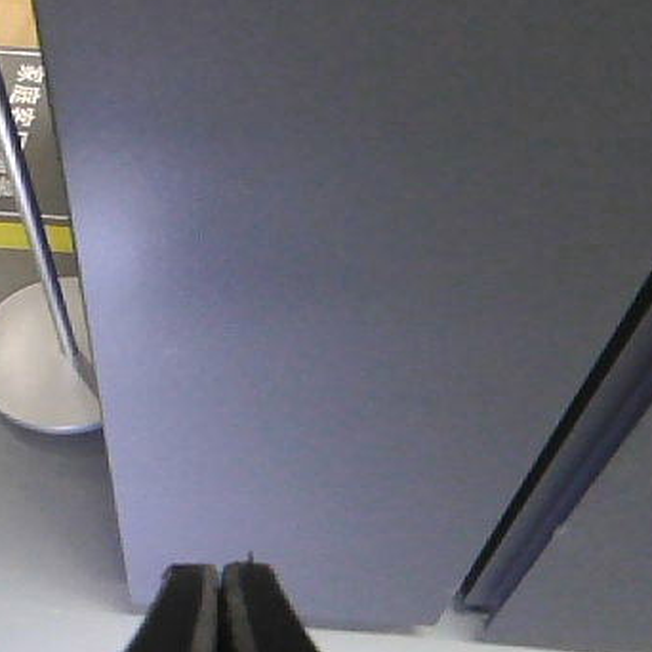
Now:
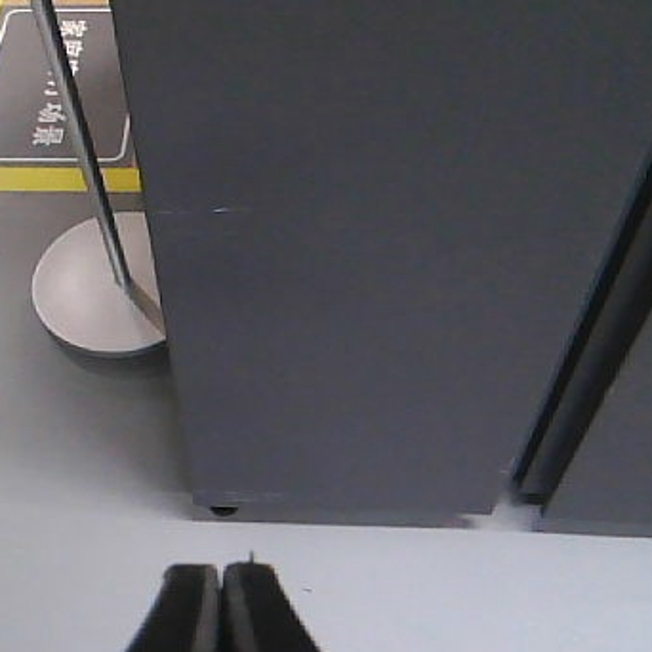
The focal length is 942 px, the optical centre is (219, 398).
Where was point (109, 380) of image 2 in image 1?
[48, 457]
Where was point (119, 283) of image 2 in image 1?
[64, 352]
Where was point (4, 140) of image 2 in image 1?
out of view
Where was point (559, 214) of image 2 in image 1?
[519, 372]
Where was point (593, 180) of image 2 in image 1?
[556, 345]
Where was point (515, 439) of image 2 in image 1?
[463, 563]
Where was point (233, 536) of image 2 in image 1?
hidden
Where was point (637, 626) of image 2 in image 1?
out of view
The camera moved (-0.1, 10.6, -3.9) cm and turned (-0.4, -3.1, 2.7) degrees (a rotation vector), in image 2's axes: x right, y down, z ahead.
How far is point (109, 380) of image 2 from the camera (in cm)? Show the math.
Same point in image 1: (48, 457)
Lens distortion: small
Corrected for the turn = (48, 457) rotated by (0.4, 3.1, -2.7) degrees = (103, 457)
Parallax in y = 457 − 380 = 77 px
Pixels from centre = 457 − 398 = 59 px
Depth = (focal length × move down − pixels from centre × move ahead) ÷ parallax = (942 × 10.6 − 59 × (-3.9)) ÷ 77 = (9985.2 − (-230.1)) ÷ 77 = 10215.3 ÷ 77 = 132.7 cm
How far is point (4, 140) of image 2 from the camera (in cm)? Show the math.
Same point in image 1: out of view, so can't triangulate
Estimated depth ≈ 163.3 cm
